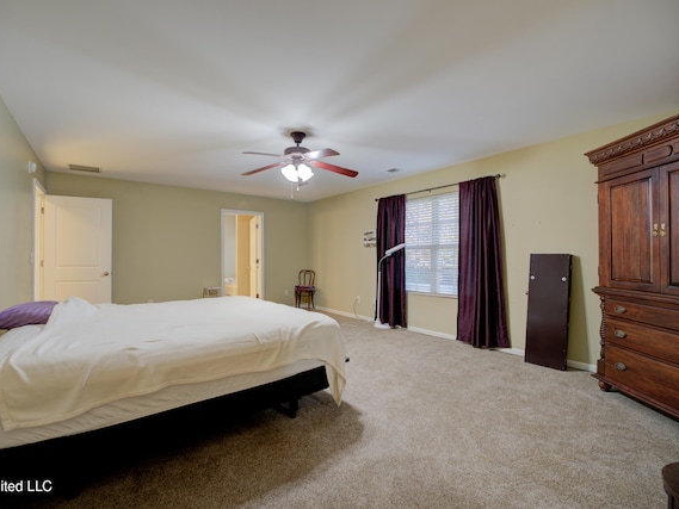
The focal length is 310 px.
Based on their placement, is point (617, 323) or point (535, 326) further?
point (535, 326)

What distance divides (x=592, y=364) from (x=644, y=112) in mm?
2450

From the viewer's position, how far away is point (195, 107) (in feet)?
8.63

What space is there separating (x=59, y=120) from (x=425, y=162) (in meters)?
4.11

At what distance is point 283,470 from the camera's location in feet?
5.75

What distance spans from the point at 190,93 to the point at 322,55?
1.15 m

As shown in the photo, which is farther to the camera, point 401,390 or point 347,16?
point 401,390

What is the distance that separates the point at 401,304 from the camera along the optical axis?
511 cm

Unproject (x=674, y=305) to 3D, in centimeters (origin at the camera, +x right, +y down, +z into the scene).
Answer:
(237, 36, 228)

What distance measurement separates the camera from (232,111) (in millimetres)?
2701

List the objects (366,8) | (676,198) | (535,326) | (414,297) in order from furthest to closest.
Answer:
(414,297), (535,326), (676,198), (366,8)

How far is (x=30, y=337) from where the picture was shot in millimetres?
1895

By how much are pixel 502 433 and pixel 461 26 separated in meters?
2.58

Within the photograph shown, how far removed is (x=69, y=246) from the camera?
435 cm

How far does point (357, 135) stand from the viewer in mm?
3311

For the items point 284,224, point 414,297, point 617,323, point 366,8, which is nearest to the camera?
point 366,8

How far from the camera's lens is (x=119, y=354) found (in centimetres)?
165

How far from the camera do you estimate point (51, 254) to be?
4.21 metres

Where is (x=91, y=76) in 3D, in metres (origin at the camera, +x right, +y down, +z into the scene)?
(-1.77, -1.27, 2.16)

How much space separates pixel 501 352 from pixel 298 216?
4.84 metres

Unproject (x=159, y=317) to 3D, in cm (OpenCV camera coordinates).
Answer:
(-155, 54, 262)

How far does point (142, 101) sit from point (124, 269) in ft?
11.7

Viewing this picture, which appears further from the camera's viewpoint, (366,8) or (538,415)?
(538,415)
